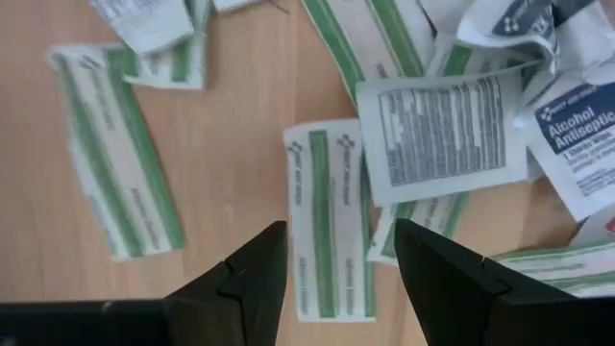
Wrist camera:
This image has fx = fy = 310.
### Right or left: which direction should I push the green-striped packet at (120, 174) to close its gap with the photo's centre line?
right

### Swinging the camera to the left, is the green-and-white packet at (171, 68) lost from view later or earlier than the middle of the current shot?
later

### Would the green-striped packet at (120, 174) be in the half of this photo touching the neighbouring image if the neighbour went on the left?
yes

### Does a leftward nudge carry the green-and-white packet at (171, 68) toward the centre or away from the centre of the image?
away from the centre

